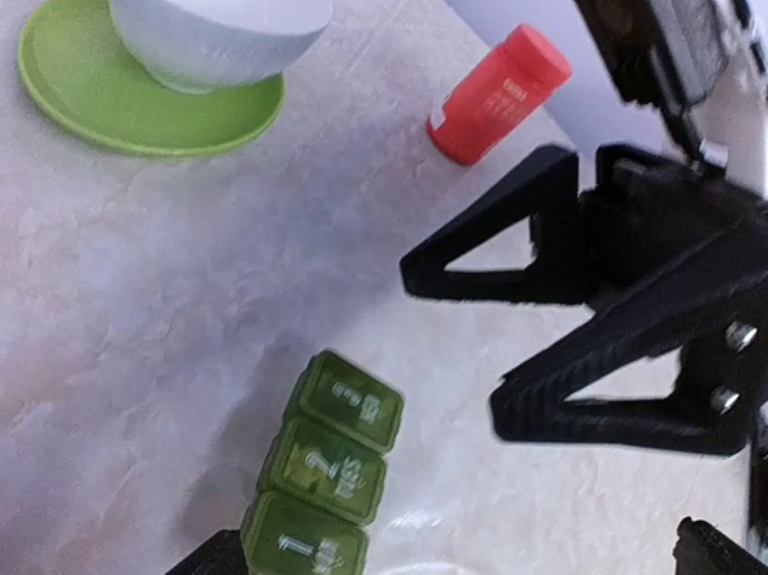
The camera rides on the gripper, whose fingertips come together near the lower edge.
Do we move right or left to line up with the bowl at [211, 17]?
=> Going by the photo, left.
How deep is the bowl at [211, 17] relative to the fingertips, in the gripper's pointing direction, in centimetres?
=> 13.5 centimetres ahead.
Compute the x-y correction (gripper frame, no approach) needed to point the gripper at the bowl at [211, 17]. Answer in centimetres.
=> The gripper should go 9.8 centimetres left and 12.1 centimetres up.
